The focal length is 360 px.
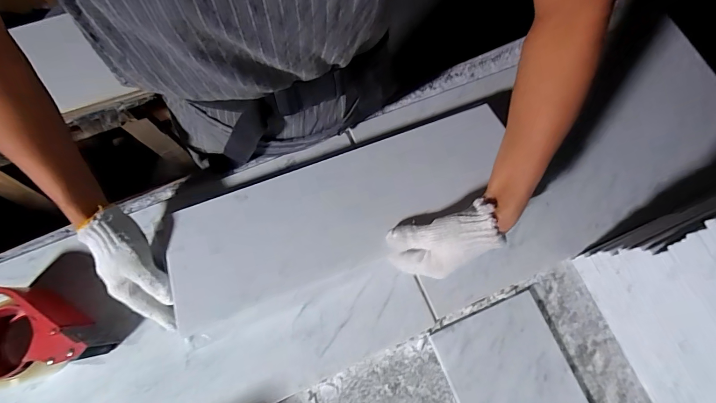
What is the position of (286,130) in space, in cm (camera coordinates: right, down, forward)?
(-8.4, -8.4, 42.6)

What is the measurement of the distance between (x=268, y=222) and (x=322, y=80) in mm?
180

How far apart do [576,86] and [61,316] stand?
24.95 inches

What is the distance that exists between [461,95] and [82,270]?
60.3 cm

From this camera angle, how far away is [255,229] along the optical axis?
1.447 feet

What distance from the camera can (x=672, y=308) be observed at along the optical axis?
0.39 meters

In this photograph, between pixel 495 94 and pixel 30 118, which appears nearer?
pixel 30 118

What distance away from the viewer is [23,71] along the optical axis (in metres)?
0.35

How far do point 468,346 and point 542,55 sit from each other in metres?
0.36

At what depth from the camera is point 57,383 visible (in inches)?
17.78

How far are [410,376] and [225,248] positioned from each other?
28.7 cm

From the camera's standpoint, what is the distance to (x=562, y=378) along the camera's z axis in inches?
18.61

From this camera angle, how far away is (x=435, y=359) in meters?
0.48

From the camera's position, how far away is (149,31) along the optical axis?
0.22m

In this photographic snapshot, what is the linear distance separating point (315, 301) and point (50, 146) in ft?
1.10

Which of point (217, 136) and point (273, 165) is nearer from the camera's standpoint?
point (217, 136)

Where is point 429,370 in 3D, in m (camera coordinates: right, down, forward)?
(0.093, 0.222, 0.477)

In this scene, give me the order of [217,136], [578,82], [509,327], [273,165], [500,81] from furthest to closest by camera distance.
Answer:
[500,81] → [273,165] → [509,327] → [217,136] → [578,82]

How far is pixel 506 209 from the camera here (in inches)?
14.45

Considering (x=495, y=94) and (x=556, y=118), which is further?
(x=495, y=94)

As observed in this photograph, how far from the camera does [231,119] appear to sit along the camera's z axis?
41.0 centimetres

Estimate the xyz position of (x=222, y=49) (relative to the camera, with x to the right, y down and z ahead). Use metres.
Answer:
(-0.093, -0.105, 0.250)

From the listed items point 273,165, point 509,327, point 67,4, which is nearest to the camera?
point 67,4
